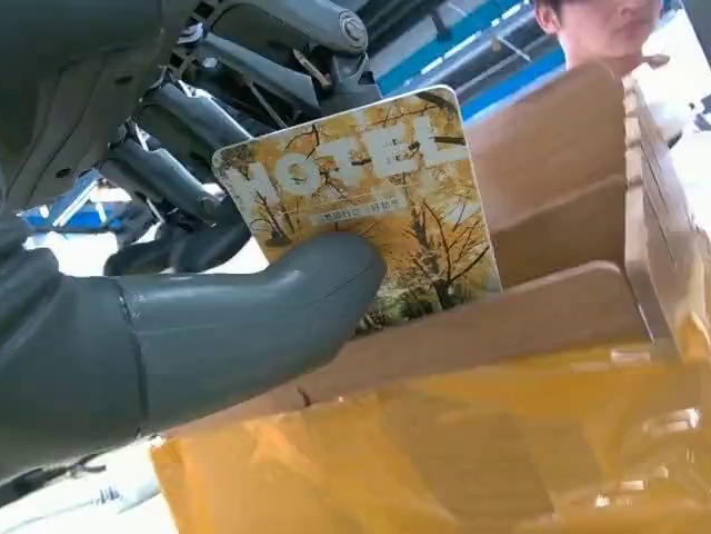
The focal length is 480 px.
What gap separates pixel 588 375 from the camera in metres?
0.092

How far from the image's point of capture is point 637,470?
91 millimetres

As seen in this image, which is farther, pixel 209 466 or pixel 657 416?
pixel 209 466

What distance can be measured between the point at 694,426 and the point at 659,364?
1.3 cm

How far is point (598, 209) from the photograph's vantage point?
0.392 feet

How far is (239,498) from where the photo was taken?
162mm

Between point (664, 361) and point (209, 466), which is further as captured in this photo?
point (209, 466)

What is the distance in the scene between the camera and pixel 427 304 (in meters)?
0.114

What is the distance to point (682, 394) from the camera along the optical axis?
8.5cm

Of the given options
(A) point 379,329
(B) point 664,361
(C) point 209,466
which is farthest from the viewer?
(C) point 209,466

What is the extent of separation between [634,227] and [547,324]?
0.026 m

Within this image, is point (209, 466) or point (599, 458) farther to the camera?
point (209, 466)

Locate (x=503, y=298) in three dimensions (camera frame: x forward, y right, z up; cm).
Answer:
(10.0, 3.1, -0.7)

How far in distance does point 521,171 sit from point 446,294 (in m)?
0.127

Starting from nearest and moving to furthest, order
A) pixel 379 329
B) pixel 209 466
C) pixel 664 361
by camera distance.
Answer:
pixel 664 361 → pixel 379 329 → pixel 209 466

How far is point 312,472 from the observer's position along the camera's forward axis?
0.143 metres

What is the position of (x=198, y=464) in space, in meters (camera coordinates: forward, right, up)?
(0.173, -0.057, -0.072)

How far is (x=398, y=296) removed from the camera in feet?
0.378

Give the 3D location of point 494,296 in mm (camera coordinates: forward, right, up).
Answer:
(103, 30, -6)

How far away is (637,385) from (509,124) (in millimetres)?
166

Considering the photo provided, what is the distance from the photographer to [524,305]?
0.097 metres
